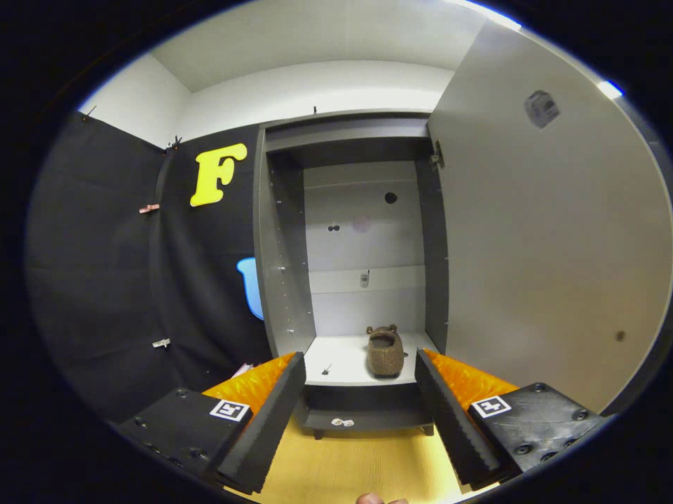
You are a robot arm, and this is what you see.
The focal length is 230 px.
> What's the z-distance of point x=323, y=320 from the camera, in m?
~0.684 meters
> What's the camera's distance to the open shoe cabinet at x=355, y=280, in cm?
~67.0 centimeters
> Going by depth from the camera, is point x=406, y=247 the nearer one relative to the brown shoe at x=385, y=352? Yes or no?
No
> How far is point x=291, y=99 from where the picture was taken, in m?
~0.907 meters
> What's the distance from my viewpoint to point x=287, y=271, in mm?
~515 millimeters
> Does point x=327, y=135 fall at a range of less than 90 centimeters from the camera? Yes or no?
Yes
